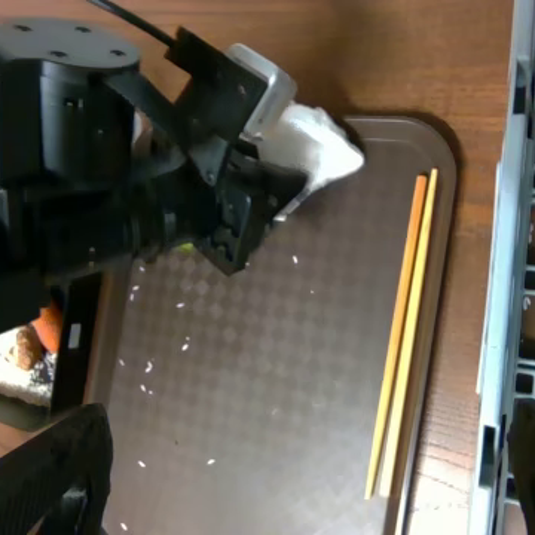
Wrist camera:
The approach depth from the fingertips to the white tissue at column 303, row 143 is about 30 centimeters.
